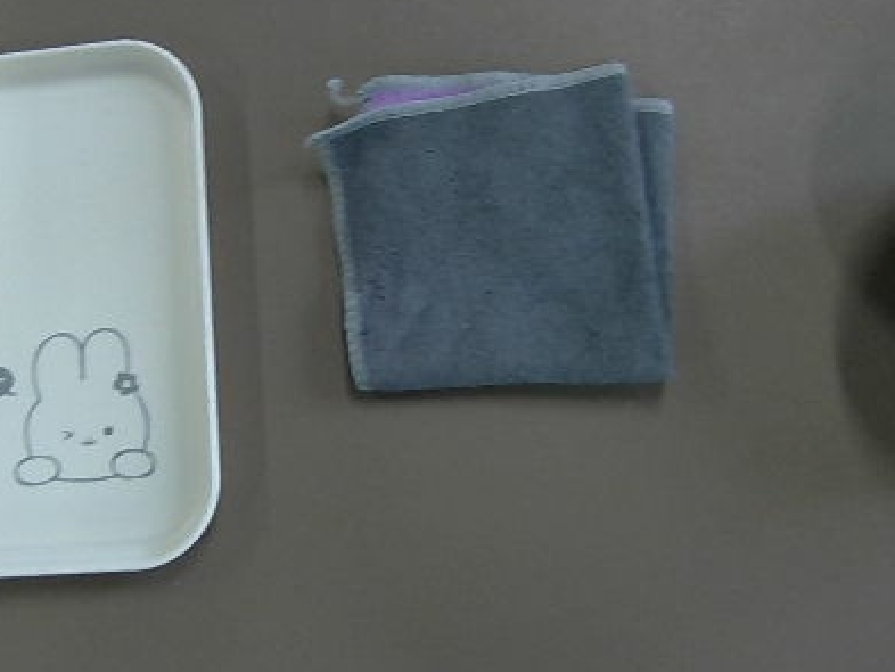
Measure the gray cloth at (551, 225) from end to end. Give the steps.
Actual size ≈ 13.1 cm
Edges: (336, 233), (668, 222)
Apparent size = sqrt((668 - 336)^2 + (233 - 222)^2) = 332 px
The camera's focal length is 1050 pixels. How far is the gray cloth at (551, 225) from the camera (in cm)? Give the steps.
Distance from the camera = focal length * actual size / apparent size = 1050 * 13.1 / 332 = 41.4 cm
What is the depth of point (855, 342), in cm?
39.8
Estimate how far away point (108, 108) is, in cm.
45.5
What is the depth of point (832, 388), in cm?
39.7
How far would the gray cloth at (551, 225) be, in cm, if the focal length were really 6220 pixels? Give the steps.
Distance from the camera = focal length * actual size / apparent size = 6220 * 13.1 / 332 = 245.4 cm
